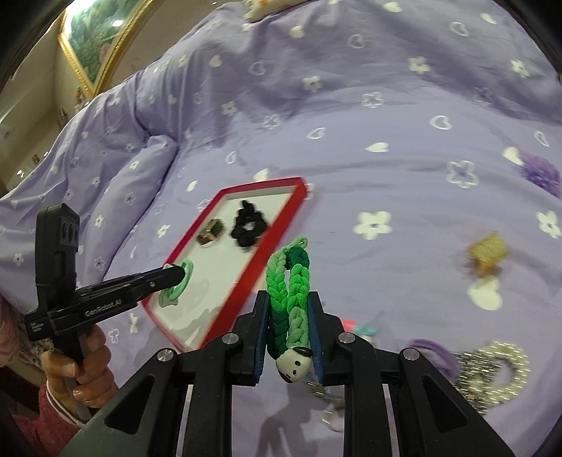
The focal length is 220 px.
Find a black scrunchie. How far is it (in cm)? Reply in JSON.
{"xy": [244, 237], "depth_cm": 30.8}
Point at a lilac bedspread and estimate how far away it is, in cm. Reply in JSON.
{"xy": [412, 111], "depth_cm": 30.1}
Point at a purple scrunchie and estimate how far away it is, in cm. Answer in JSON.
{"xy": [442, 359], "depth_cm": 11.2}
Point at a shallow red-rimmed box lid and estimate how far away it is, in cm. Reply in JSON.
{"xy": [270, 199], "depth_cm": 37.4}
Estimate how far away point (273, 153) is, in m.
0.447
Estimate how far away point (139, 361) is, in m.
0.242
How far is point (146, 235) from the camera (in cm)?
53.7
